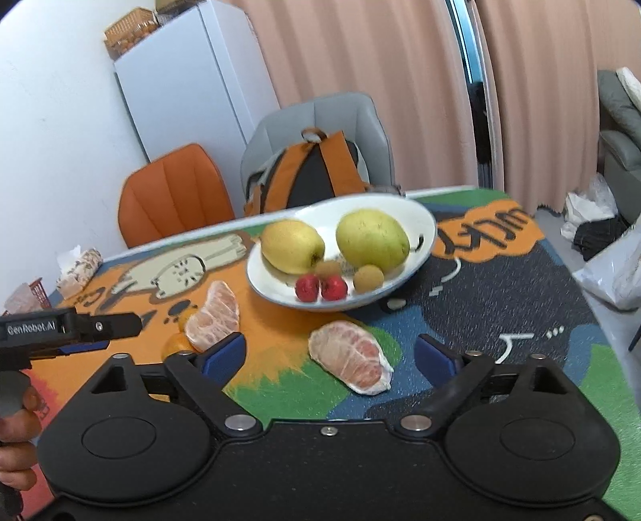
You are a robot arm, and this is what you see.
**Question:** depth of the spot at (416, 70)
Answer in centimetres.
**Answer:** 117 cm from the camera.

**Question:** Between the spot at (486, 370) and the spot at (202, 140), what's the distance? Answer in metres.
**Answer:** Roughly 1.24 m.

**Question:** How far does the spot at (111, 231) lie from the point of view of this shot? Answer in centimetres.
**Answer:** It's about 94 cm away.

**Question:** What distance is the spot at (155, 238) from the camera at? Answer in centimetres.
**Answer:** Roughly 106 cm.

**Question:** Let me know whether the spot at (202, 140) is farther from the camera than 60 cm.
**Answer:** yes

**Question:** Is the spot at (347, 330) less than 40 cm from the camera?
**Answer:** yes

